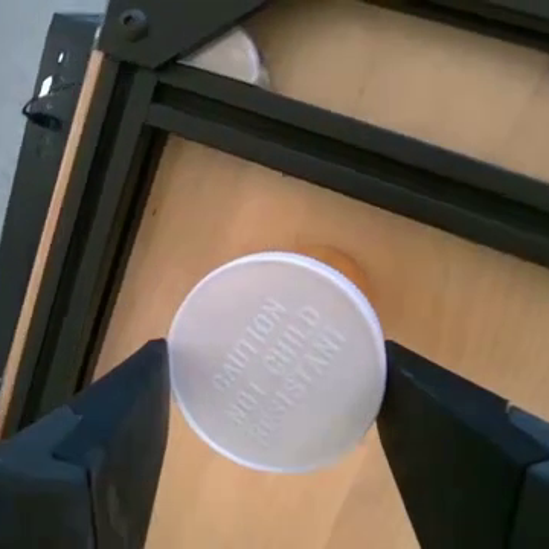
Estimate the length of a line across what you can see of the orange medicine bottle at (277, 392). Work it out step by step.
Physical size: about 4.4 cm
Edges: (277, 252), (277, 471)
Size in the image = 471 - 252 = 219 px
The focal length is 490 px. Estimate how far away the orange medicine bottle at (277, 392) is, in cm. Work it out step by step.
Distance = focal length * physical size / size in the image = 490 * 4.4 / 219 = 9.8 cm
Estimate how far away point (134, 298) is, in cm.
17.8
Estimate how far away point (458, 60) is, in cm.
14.1
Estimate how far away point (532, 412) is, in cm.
6.7
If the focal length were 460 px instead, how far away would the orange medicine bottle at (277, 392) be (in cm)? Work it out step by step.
Distance = focal length * physical size / size in the image = 460 * 4.4 / 219 = 9.2 cm
